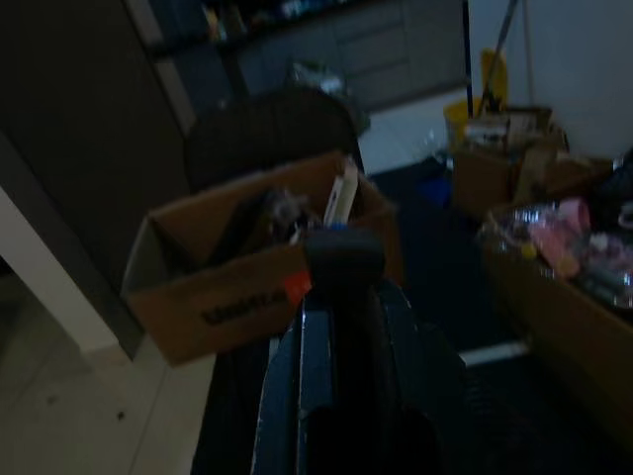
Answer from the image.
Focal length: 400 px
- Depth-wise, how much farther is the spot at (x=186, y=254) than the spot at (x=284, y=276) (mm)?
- about 261 mm
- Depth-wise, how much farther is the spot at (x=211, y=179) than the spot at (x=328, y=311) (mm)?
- about 863 mm
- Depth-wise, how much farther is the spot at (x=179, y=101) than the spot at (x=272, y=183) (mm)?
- about 160 mm
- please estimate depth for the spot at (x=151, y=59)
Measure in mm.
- about 996 mm
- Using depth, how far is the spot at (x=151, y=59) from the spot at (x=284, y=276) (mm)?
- about 704 mm
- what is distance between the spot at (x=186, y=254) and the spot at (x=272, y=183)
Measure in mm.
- about 254 mm
